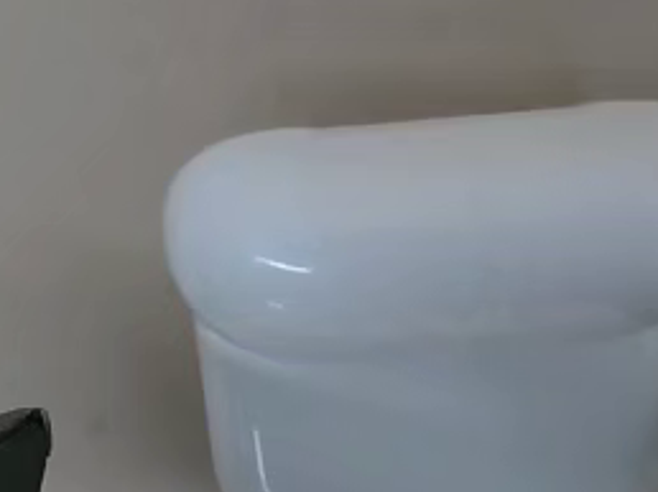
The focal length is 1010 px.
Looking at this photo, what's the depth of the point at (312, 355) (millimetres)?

90 mm

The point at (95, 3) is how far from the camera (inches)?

4.0 in

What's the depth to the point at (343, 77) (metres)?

0.103 m

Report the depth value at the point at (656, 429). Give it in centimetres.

9.9 cm

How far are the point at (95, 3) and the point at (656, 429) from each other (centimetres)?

7.0 cm

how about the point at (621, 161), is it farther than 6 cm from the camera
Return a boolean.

true

